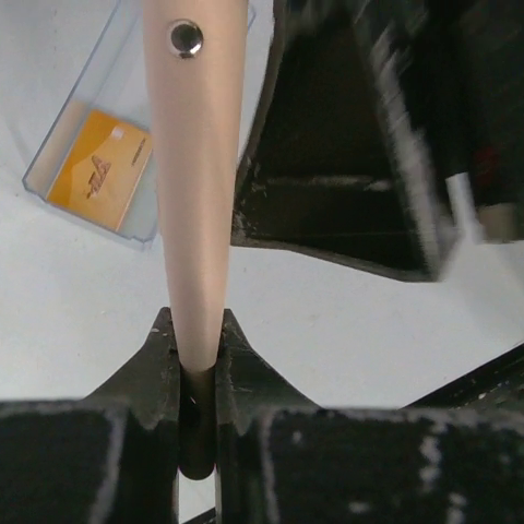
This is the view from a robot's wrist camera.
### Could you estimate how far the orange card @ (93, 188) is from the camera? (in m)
0.366

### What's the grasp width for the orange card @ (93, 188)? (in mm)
59

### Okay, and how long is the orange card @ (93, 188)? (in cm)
8.4

